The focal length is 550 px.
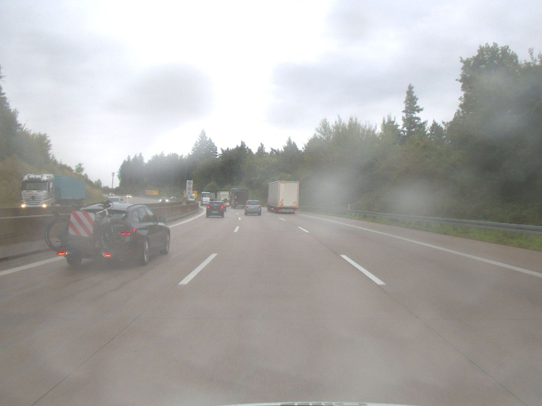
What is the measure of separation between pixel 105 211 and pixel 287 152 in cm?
5775

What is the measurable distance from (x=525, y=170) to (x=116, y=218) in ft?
83.5

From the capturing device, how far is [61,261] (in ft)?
33.4

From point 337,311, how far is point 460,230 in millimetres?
20993

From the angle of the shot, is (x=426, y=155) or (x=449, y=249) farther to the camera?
(x=426, y=155)

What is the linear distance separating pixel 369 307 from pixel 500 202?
26.4m

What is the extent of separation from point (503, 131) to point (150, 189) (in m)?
26.5

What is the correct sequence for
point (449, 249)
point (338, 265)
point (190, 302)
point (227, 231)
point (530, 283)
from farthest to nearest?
point (227, 231) > point (449, 249) > point (338, 265) > point (530, 283) > point (190, 302)

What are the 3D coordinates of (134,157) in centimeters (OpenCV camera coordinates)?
(-262, -84, 1066)

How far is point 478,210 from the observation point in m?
34.0

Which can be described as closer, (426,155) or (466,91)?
(466,91)

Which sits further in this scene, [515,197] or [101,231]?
[515,197]

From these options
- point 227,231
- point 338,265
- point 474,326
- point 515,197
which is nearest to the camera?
point 474,326

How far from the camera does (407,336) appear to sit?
6136 millimetres

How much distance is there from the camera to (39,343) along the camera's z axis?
5897 millimetres

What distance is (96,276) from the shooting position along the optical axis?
34.1 feet

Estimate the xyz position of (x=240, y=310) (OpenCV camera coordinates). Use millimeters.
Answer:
(-423, 1424, 7658)

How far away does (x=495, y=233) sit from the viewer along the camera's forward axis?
23308 mm

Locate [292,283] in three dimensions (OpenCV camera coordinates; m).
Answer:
(0.41, 1.45, 10.35)

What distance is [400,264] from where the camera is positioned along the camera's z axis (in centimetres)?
1339

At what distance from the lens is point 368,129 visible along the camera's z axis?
73353 millimetres

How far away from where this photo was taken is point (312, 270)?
12.0 m

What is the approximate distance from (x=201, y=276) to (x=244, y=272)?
997 millimetres
